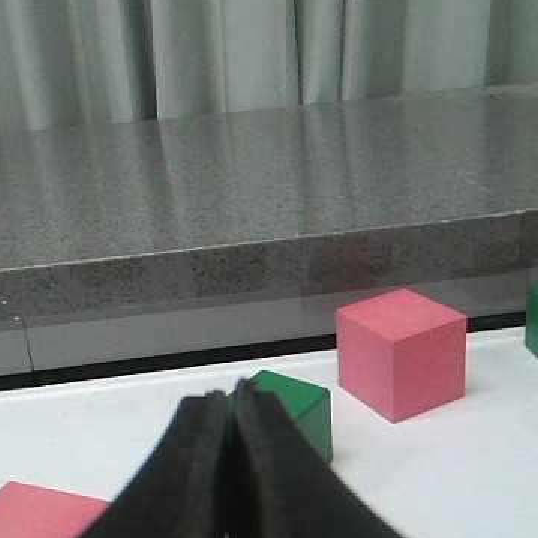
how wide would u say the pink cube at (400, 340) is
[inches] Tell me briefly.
Just about 3.2 inches.
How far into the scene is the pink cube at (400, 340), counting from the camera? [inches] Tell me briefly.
I'd say 17.8 inches.
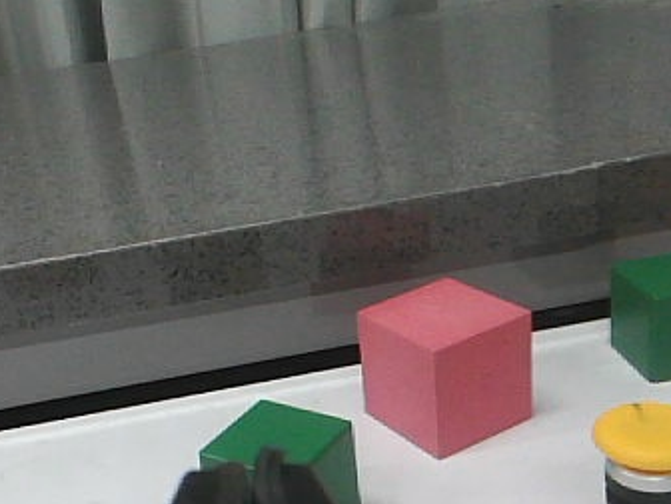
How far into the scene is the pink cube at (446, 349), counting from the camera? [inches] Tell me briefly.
I'd say 17.7 inches.
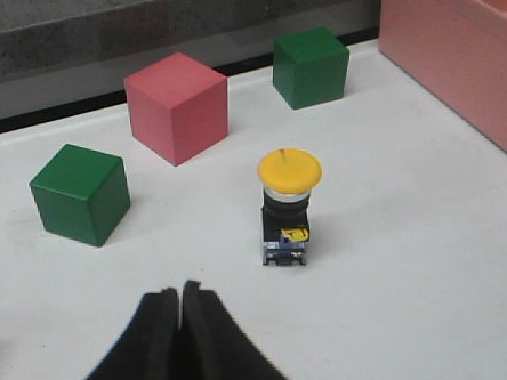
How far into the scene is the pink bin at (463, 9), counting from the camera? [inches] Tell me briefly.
I'd say 16.6 inches.
